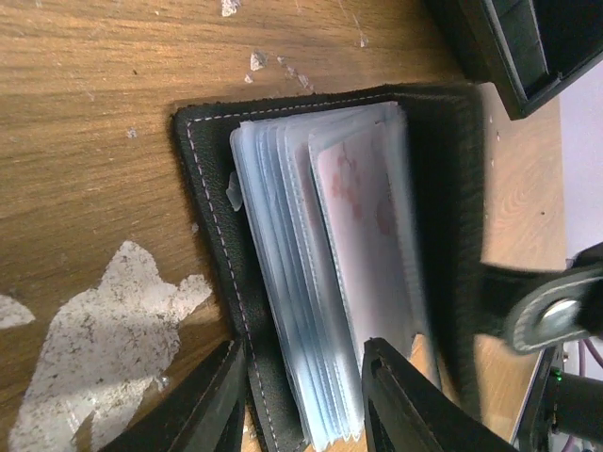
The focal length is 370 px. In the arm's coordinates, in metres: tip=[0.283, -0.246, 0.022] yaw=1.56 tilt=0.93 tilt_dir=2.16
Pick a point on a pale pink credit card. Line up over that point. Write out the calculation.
Pale pink credit card: pixel (363, 216)
Going straight down, the gripper lands at: (301, 361)
Error right in the picture ≈ 0.014 m
Error up in the picture ≈ 0.038 m
Picture right, in the arm's axes = (cos(yaw), sin(yaw)) = (cos(1.56), sin(1.56)) = (0.011, 1.000)
Picture up, in the arm's axes = (-sin(yaw), cos(yaw)) = (-1.000, 0.011)
Move = error right * picture right + error up * picture up = 0.014 * (0.011, 1.000) + 0.038 * (-1.000, 0.011) = (-0.038, 0.014) m
Target = tip + move = (0.283, -0.246) + (-0.038, 0.014) = (0.245, -0.232) m
Distance to move = sqrt((-0.038)^2 + 0.014^2) = 0.040 m
Already lined up (within 0.02 m)? 0.040 >= 0.02, so no
